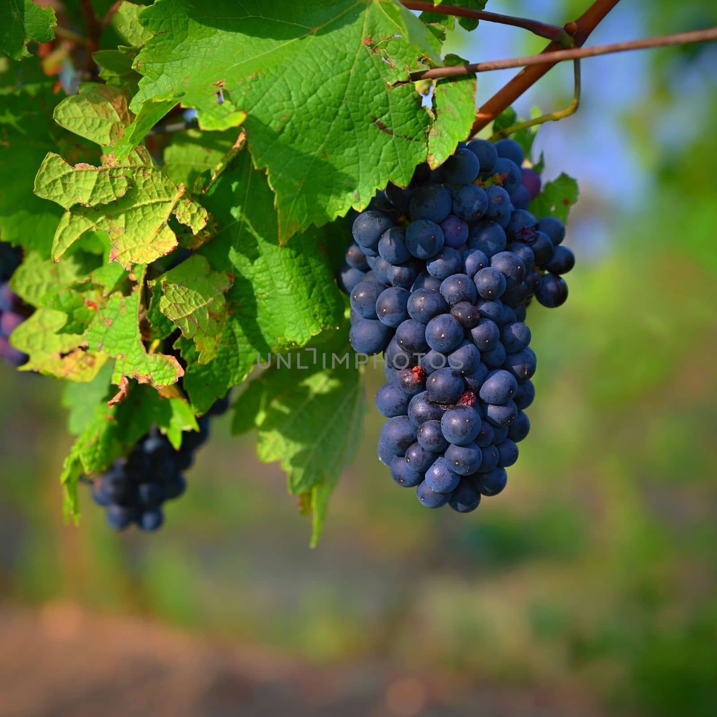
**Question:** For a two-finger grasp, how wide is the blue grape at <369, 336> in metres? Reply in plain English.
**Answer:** It's about 0.014 m across.

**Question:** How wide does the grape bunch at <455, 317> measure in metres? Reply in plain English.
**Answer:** I'd estimate 0.075 m.

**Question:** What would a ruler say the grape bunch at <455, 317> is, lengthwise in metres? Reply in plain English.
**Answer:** About 0.133 m.

